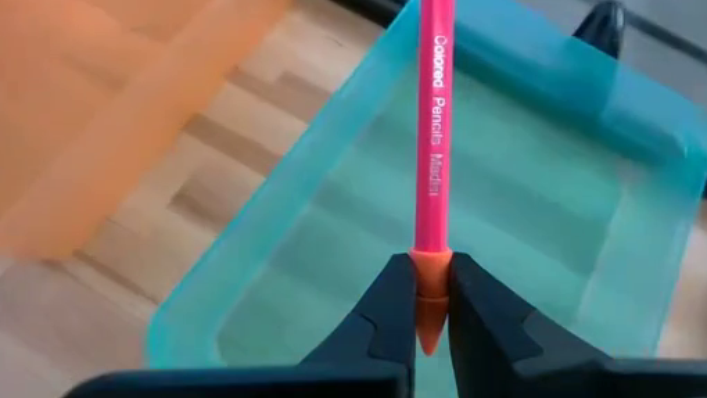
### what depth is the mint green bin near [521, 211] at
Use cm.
28.0 centimetres.

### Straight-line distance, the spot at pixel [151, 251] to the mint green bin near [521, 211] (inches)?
8.6 inches.

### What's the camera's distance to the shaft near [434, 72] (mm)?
91 millimetres.

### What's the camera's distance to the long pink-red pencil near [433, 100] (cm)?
9.2 centimetres.

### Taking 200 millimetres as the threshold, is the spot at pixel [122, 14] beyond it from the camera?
Yep.

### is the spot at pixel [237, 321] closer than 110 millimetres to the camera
Nope.

